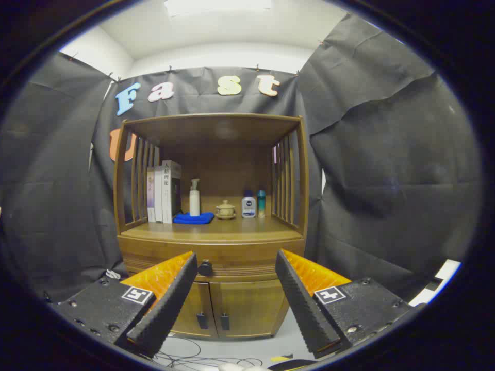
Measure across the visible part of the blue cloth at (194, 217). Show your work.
Actual size ~ 15.5 cm
Edge pixels: (173, 219), (213, 217)
Size in the image = sqrt((213 - 173)**2 + (219 - 217)**2) = 40 px
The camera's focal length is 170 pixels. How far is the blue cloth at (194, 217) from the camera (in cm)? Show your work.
Depth = focal length * actual size / size in the image = 170 * 15.5 / 40 = 65.9 cm
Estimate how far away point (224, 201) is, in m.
0.712
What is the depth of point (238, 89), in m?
1.141
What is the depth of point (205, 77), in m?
1.128
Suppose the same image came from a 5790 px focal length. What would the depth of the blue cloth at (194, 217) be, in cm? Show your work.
Depth = focal length * actual size / size in the image = 5790 * 15.5 / 40 = 2243.6 cm
